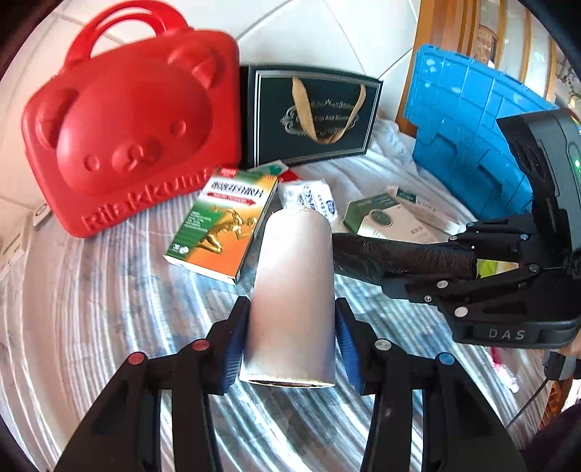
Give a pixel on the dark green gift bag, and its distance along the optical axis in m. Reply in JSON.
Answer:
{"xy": [312, 120], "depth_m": 0.291}

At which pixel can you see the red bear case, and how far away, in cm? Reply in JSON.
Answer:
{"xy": [131, 138], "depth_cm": 16.9}

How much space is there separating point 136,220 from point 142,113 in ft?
0.51

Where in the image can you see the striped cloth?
(73,309)

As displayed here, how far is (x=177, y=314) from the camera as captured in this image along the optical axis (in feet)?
0.61

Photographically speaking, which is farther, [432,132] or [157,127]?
[432,132]

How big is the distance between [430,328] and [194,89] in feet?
1.20

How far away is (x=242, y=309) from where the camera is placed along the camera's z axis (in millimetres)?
105

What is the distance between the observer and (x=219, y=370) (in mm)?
68

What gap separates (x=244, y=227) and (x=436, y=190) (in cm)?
37.3

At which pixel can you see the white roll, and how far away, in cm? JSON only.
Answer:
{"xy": [293, 298], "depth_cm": 10.3}

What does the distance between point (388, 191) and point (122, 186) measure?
38.7 cm

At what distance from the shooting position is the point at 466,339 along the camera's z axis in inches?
2.88

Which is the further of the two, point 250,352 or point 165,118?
point 165,118

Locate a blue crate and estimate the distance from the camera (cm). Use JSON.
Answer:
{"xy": [468, 145], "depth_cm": 27.8}

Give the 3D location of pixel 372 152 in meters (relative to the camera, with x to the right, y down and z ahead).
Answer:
(0.184, -0.206, 0.441)

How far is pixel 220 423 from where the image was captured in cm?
12.8

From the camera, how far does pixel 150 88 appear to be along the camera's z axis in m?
0.15

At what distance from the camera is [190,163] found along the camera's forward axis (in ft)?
0.83

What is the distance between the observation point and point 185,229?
0.23m

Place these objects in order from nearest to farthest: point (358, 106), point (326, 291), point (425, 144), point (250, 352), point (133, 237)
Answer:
point (250, 352)
point (326, 291)
point (133, 237)
point (358, 106)
point (425, 144)

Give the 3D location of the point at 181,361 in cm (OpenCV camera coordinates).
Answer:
(-3.8, 4.1, 6.5)
